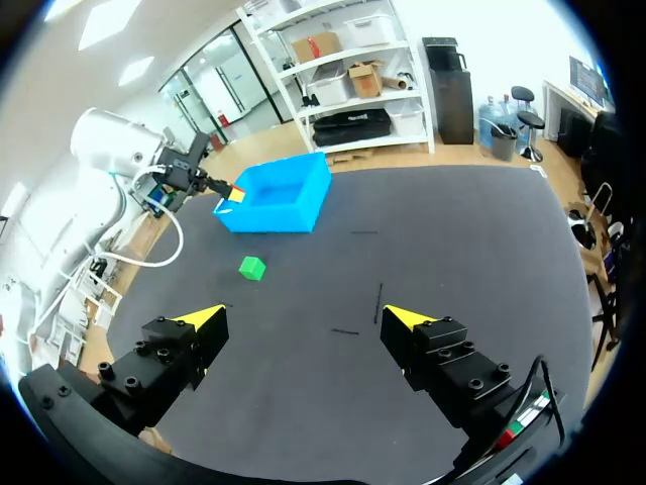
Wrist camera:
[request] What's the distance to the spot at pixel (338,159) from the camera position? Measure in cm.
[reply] 187.1 centimetres.
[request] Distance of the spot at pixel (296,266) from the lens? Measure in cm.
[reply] 35.5 centimetres.
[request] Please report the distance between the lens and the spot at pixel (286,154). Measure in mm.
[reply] 2346 millimetres.
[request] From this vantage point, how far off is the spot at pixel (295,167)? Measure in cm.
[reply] 47.3 centimetres.
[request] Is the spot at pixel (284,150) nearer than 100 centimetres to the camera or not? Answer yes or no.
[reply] No.
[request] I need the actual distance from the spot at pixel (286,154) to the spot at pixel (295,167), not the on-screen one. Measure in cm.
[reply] 204.8 centimetres.
